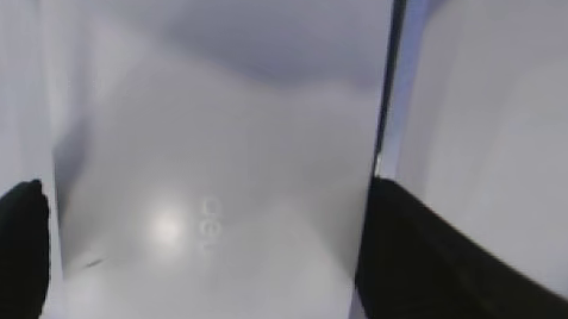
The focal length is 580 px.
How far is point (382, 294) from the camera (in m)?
0.106
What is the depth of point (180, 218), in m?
0.115
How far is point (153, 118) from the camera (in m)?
0.108
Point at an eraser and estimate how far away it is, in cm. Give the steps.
Location: (217, 151)
Edges: (54, 141), (374, 141)
Size in the image = 374 − 54 = 320 px
Physical size ≈ 6.0 cm
Depth = focal length × physical size / size in the image = 580 × 6.0 / 320 = 10.9 cm
